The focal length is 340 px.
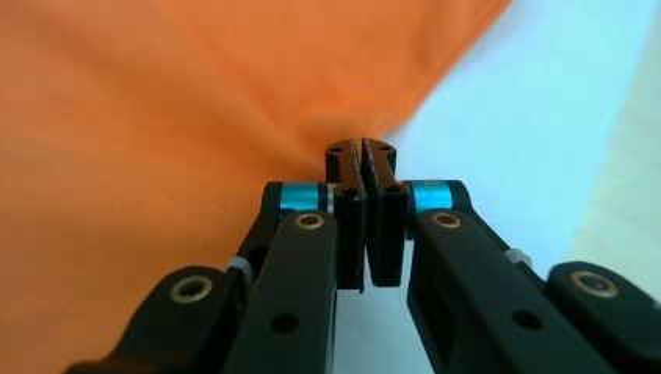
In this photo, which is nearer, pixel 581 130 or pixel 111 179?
pixel 111 179

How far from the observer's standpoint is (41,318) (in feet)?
0.337

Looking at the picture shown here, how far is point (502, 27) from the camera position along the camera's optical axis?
164mm

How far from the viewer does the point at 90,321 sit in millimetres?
104

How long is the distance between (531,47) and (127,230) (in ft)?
0.613

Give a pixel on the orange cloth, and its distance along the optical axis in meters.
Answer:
(155, 118), 0.124 meters

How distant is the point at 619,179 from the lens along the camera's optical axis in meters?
0.137

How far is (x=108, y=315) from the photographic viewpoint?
0.104 m

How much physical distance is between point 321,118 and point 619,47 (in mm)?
152

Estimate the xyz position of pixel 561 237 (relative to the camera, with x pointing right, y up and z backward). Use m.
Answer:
(0.086, -0.019, -0.126)

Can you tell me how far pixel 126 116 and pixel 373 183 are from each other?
3.73 inches

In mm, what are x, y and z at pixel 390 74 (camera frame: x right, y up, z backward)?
(26, 49, -148)

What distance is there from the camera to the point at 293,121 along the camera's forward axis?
133 millimetres

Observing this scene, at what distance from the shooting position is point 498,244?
0.249 ft

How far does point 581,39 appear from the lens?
0.165 metres

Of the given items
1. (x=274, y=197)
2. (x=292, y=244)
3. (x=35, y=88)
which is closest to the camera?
(x=292, y=244)

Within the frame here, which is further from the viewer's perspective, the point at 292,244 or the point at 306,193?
the point at 306,193

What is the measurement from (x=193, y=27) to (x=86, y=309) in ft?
0.357
